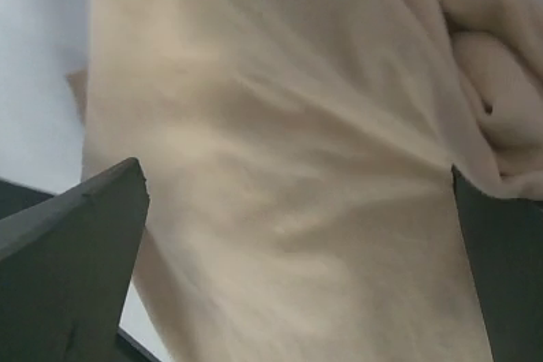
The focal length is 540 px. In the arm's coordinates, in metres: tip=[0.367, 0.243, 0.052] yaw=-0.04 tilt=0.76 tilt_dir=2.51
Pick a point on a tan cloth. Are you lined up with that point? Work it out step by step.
Tan cloth: at (283, 78)
Where the gripper would land if it went straight down: (342, 141)
Gap right in the image ≈ -0.021 m
Gap up in the image ≈ 0.016 m
Image right, in the arm's axes = (cos(yaw), sin(yaw)) = (cos(-0.04), sin(-0.04)) = (0.999, -0.040)
Image up, in the arm's axes = (-sin(yaw), cos(yaw)) = (0.040, 0.999)
Move = gap right × image right + gap up × image up = -0.021 × (0.999, -0.040) + 0.016 × (0.040, 0.999) = (-0.020, 0.017) m
New position = tip + move = (0.367, 0.243) + (-0.020, 0.017) = (0.347, 0.260) m
Distance to move = √((-0.020)² + 0.017²) = 0.026 m
Lined up (within 0.02 m)? 0.026 ≥ 0.02, so no
